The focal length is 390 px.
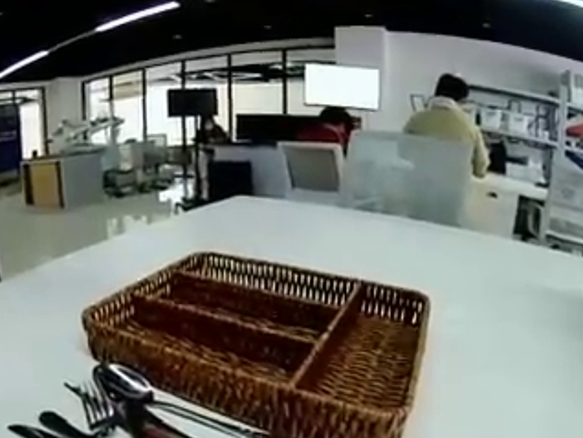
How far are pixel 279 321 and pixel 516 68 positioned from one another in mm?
5191

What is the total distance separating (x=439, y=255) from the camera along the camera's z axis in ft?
2.825

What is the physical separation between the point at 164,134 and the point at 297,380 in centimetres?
552.4

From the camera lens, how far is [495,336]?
0.507 metres

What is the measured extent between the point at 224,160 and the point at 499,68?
370.7 centimetres

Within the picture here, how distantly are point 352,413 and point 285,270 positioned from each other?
298 millimetres

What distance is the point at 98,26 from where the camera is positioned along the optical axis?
161.93 inches

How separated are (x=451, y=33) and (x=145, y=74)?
4409 millimetres

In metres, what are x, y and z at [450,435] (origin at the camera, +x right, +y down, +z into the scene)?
(0.158, 0.190, 0.301)

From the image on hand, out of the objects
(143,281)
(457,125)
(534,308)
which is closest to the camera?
(143,281)

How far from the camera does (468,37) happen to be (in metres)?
4.345

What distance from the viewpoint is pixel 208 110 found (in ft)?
13.550

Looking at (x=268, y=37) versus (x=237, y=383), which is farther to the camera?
(x=268, y=37)

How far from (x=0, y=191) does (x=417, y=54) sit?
20.535 feet

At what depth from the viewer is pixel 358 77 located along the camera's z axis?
3.072 meters

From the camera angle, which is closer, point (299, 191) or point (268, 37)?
point (299, 191)

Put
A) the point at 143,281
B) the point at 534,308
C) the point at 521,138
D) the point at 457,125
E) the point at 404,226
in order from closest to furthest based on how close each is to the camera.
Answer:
the point at 143,281
the point at 534,308
the point at 404,226
the point at 457,125
the point at 521,138

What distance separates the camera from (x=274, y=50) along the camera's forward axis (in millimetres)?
5400

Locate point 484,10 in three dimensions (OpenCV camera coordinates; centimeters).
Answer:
(238.5, -258.9, 374.6)

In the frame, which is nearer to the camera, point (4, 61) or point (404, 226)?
point (404, 226)

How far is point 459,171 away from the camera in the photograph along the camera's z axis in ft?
3.928

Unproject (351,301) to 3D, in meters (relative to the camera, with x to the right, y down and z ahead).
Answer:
(0.073, 0.097, 0.456)

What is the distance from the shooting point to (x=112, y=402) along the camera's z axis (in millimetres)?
300
